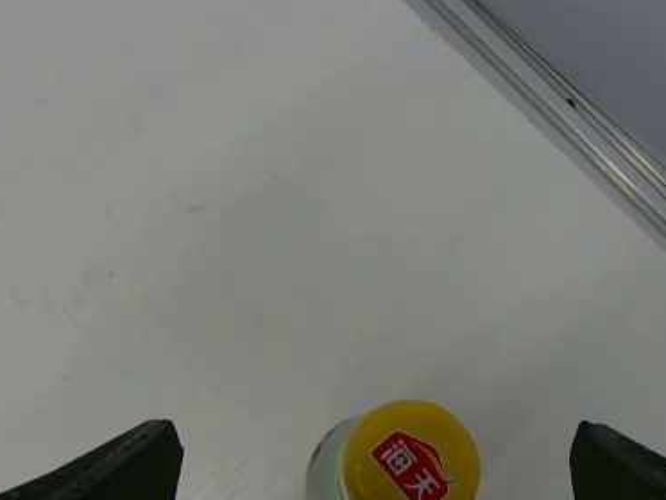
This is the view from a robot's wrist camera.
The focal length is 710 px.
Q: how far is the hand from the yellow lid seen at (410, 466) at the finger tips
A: I estimate 1.9 cm.
